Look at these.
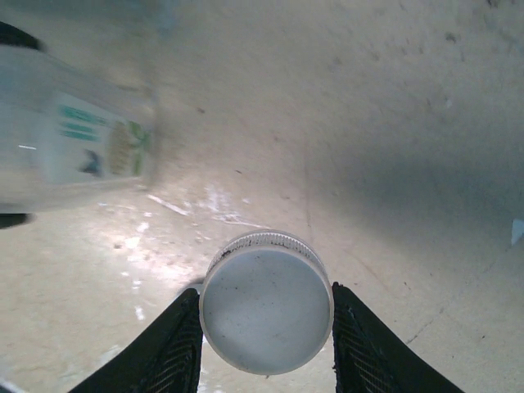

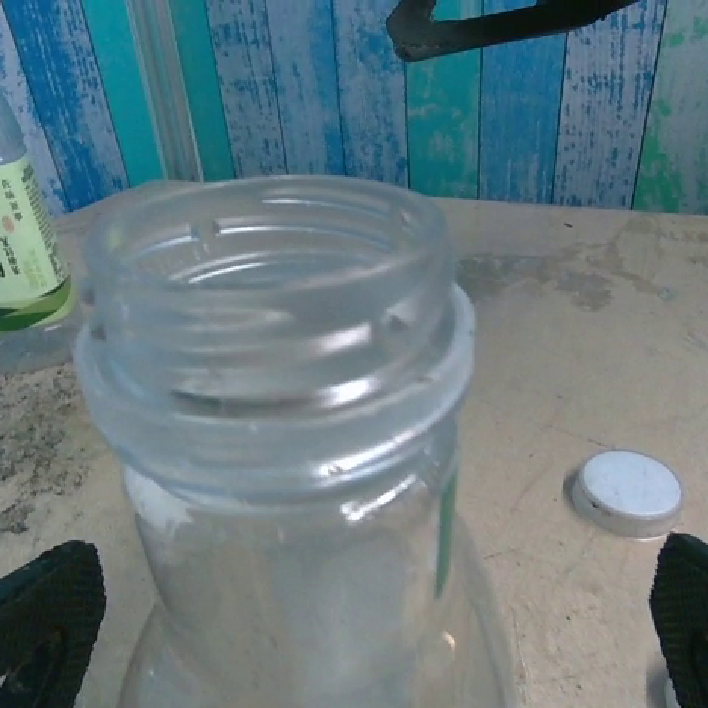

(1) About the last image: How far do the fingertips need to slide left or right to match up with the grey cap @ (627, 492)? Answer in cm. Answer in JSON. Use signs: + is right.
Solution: {"right_cm": 9.8}
